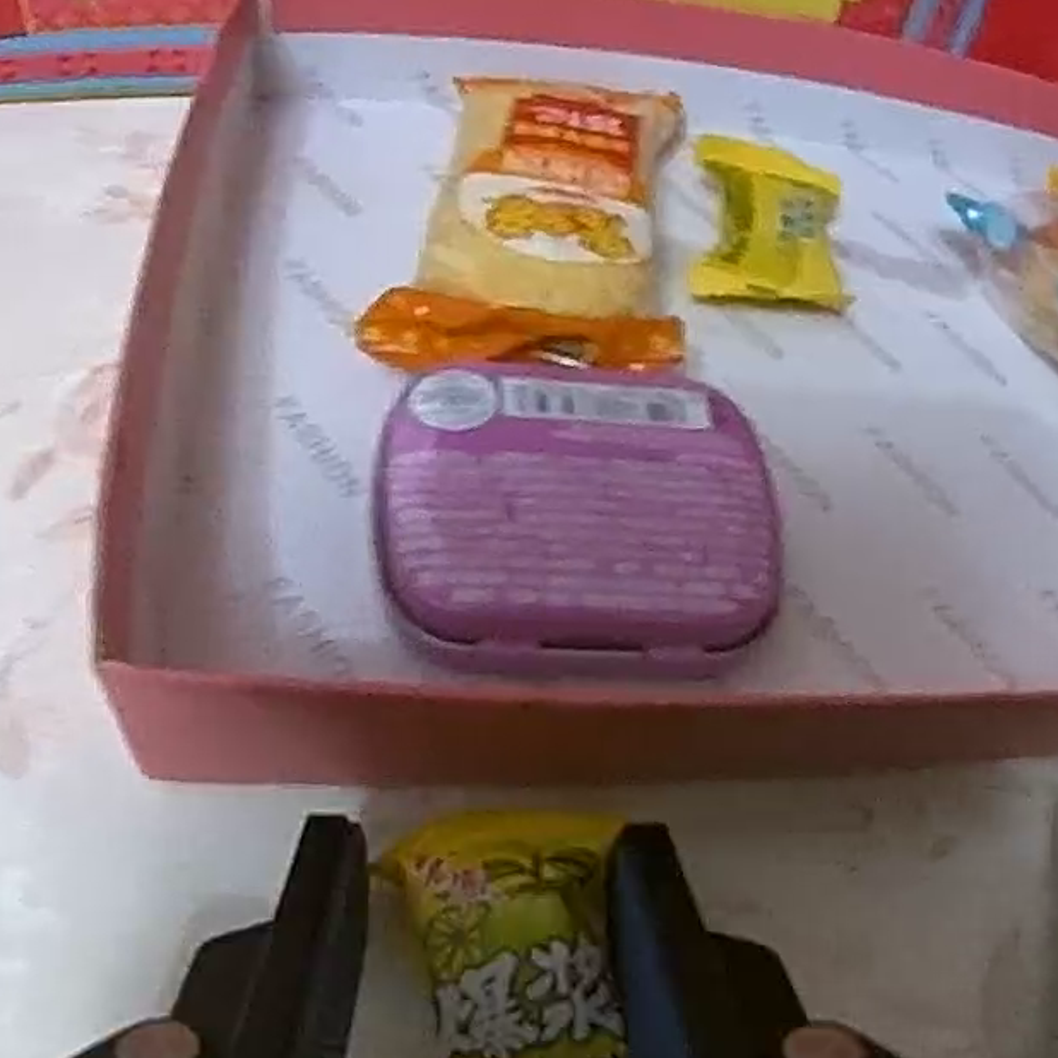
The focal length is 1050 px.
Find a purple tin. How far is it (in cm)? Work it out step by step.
Location: (562, 519)
Edge pixels: (375, 514), (779, 526)
Size in the image = sqrt((779 - 375)^2 + (526 - 514)^2) = 404 px
Real size ≈ 5.8 cm
Depth = focal length * real size / size in the image = 1050 * 5.8 / 404 = 15.1 cm
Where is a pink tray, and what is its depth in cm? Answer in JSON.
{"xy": [998, 543], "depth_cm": 17.5}
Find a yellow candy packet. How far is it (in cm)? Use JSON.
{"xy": [495, 891], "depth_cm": 11.4}
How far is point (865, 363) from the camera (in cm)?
19.5
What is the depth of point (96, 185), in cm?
20.5
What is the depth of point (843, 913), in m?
0.136
